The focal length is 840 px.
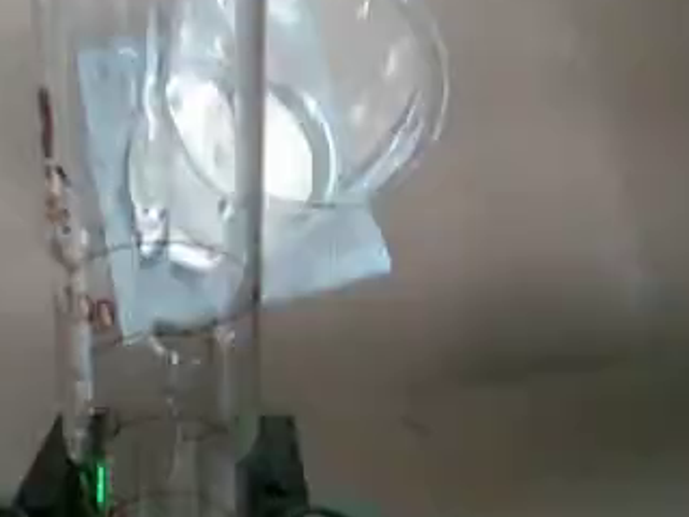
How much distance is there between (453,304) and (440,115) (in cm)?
12.3

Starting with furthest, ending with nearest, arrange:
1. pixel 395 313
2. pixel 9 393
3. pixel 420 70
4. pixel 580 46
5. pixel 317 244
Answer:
pixel 580 46 → pixel 420 70 → pixel 395 313 → pixel 9 393 → pixel 317 244

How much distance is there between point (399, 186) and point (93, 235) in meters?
0.437

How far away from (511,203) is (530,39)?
0.119 m

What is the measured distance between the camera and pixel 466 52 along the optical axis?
0.566m

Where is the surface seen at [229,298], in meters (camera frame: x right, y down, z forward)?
(-0.015, 0.005, 0.106)

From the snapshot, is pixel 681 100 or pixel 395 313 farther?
pixel 681 100

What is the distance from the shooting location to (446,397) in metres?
0.518

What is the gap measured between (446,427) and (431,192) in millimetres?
143

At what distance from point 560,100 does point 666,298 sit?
0.477ft

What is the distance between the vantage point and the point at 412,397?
0.511 m

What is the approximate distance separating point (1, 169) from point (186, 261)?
1.300 ft

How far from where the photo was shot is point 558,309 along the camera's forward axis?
552mm

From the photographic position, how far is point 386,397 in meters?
0.506

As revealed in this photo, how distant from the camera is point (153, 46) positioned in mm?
93

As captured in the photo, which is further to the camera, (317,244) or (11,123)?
(11,123)

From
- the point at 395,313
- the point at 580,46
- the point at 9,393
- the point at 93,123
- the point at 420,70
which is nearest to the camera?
the point at 93,123

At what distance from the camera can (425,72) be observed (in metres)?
0.553

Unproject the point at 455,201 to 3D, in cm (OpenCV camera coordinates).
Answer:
(6.8, -3.7, 54.3)

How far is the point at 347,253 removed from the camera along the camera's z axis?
0.376 metres

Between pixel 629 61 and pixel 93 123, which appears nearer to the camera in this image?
pixel 93 123

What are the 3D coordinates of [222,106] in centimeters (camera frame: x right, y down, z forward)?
(-1.5, -1.8, 9.8)

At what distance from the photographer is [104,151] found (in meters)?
0.098
